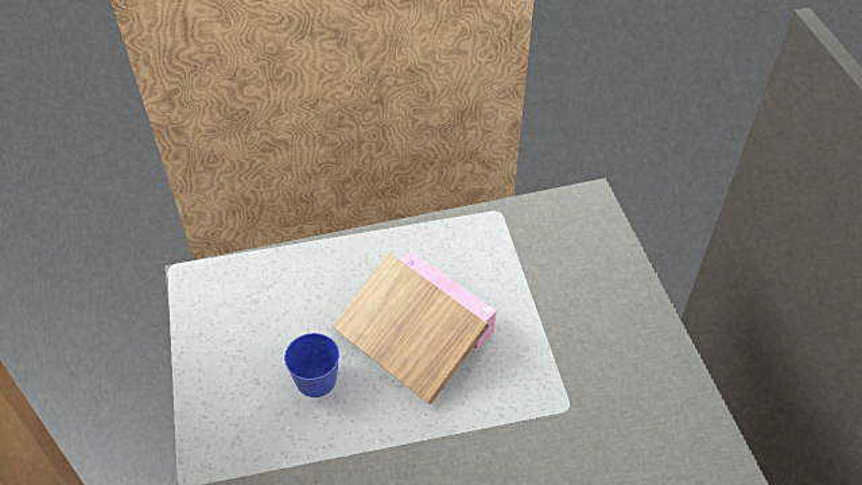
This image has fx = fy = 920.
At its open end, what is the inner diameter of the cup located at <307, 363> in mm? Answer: 56mm
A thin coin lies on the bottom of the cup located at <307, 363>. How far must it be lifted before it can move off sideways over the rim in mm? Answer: 45mm
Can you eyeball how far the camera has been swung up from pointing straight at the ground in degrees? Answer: 40 deg
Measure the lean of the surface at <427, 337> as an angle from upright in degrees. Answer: 64 deg
